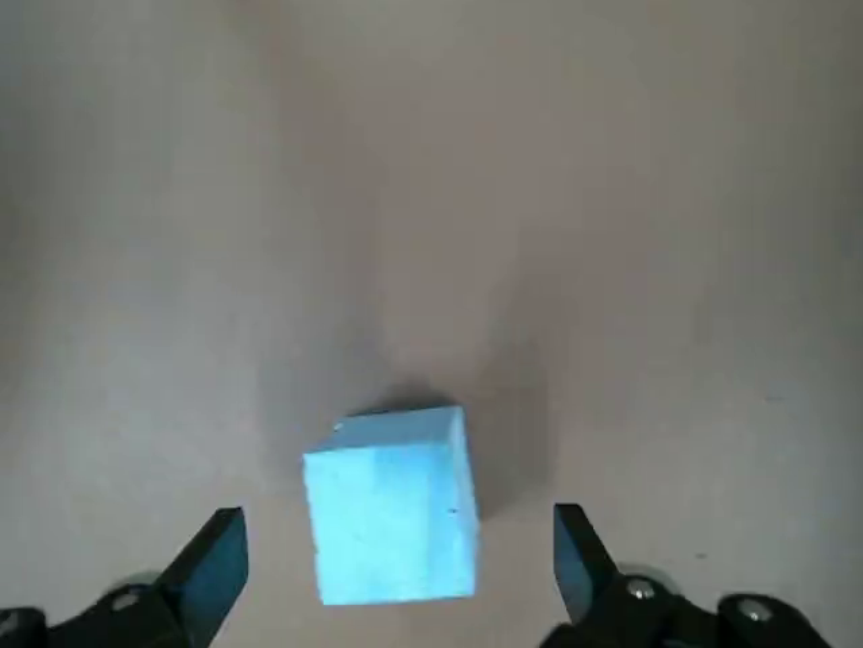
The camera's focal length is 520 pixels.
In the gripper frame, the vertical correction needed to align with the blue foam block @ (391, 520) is 22 millimeters down.
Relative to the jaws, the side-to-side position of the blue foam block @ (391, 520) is 7 millimeters left.
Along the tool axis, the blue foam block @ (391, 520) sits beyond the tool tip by 36 millimeters.
